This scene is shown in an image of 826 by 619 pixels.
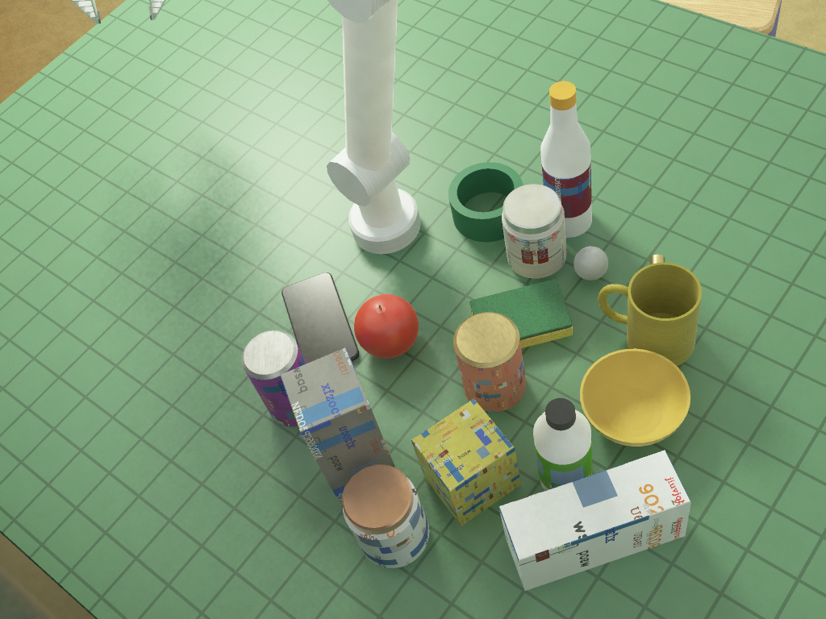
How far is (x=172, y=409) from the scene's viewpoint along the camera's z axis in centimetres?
122.6

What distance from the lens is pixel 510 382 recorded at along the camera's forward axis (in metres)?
1.101

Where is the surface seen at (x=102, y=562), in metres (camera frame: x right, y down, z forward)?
(-0.357, 0.291, 1.123)

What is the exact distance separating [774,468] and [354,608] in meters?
0.478

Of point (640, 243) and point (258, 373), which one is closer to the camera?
point (258, 373)

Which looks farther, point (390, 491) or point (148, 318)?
point (148, 318)

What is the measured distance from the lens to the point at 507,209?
1.186 metres

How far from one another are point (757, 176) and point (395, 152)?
481mm

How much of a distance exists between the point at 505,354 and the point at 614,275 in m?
0.247

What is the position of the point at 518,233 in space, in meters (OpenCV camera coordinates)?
(0.128, -0.092, 1.183)

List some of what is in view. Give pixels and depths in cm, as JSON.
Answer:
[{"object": "mug", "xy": [660, 301], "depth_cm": 116.5}, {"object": "box", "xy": [467, 461], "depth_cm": 101.6}]

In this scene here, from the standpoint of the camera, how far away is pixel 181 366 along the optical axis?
4.142 feet

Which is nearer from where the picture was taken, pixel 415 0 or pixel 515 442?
pixel 515 442

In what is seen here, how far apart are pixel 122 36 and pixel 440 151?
0.655 meters

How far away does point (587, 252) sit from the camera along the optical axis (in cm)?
120.7

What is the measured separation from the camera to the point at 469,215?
4.149 ft

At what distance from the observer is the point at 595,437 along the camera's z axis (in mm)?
1111

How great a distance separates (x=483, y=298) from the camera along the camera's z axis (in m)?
1.214
